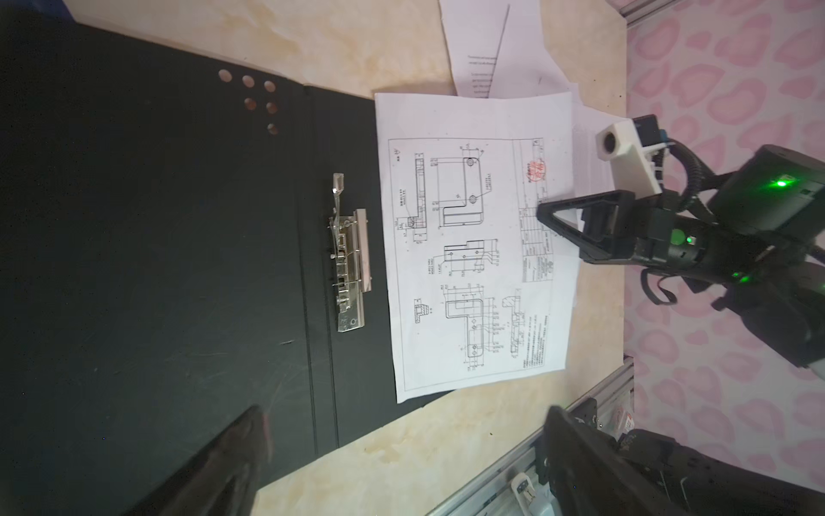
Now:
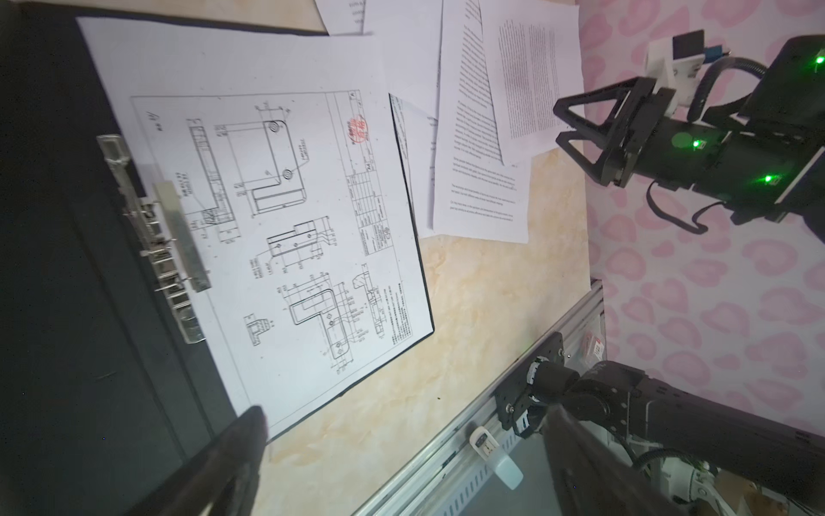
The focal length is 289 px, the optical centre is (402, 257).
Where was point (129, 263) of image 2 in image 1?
[318, 261]
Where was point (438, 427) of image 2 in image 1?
[485, 463]
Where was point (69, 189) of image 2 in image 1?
[302, 203]
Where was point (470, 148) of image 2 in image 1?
hidden
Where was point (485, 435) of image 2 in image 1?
[526, 482]
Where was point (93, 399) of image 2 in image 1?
[276, 358]
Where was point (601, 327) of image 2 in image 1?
[631, 404]
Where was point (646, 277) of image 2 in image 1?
[679, 361]
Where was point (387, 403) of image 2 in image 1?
[452, 426]
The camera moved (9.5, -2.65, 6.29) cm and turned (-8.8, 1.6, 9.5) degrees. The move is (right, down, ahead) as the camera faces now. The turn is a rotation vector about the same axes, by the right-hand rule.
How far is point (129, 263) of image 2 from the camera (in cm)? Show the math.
Same point in image 1: (318, 261)
Lens distortion: small
With the camera's turn undone = (318, 261) rotated by (8.8, -1.6, -9.5) degrees = (307, 231)
Parallax in x = 307 - 129 = 178 px
Pixels from centre = 307 - 402 = -95 px
Depth = (focal length × move right - pixels from centre × move ahead) / parallax = (289 × 9.5 - (-95) × 6.29) / 178 = (2745.5 - (-597.55)) / 178 = 3343.05 / 178 = 18.8 cm
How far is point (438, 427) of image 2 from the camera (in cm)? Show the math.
Same point in image 1: (485, 463)
Lens distortion: small, but non-square pixels can throw off triangulation
Depth ≈ 37.3 cm
